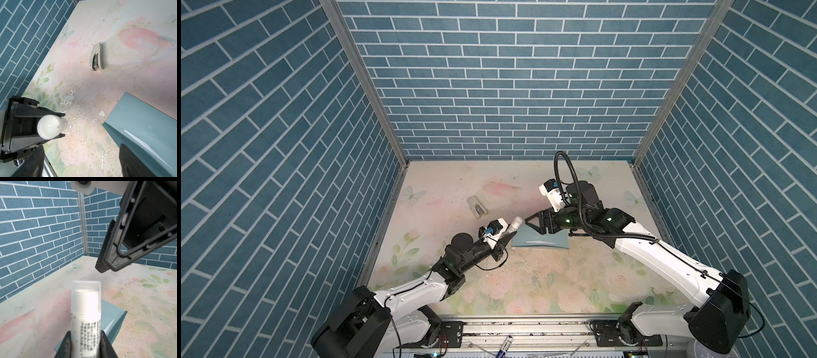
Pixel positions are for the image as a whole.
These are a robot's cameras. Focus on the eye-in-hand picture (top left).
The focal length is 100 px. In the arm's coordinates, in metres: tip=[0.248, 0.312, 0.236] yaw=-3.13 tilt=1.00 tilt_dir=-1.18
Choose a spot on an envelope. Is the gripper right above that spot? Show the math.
Envelope: pixel (166, 130)
Spot straight below the gripper: (120, 144)
Gap right in the image ≈ 0.106 m
Gap up in the image ≈ 0.029 m
Image right, in the arm's axes = (cos(yaw), sin(yaw)) = (cos(-3.13), sin(-3.13)) = (-1.000, -0.012)
Image up, in the arm's axes = (-sin(yaw), cos(yaw)) = (0.012, -1.000)
Move = gap right × image right + gap up × image up = 0.106 × (-1.000, -0.012) + 0.029 × (0.012, -1.000) = (-0.106, -0.030) m
New position = tip + move = (0.248, 0.312) + (-0.106, -0.030) = (0.142, 0.282) m
Distance to move = √((-0.106)² + (-0.030)²) = 0.110 m
Lined up (within 0.02 m)? 0.110 ≥ 0.02, so no
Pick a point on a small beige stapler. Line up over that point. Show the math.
Small beige stapler: pixel (97, 59)
Spot straight below the gripper: (120, 144)
Gap right in the image ≈ -0.034 m
Gap up in the image ≈ 0.269 m
Image right, in the arm's axes = (cos(yaw), sin(yaw)) = (cos(-3.13), sin(-3.13)) = (-1.000, -0.012)
Image up, in the arm's axes = (-sin(yaw), cos(yaw)) = (0.012, -1.000)
Move = gap right × image right + gap up × image up = -0.034 × (-1.000, -0.012) + 0.269 × (0.012, -1.000) = (0.037, -0.269) m
New position = tip + move = (0.248, 0.312) + (0.037, -0.269) = (0.285, 0.043) m
Distance to move = √(0.037² + (-0.269)²) = 0.272 m
Lined up already (within 0.02 m)? 0.272 ≥ 0.02, so no
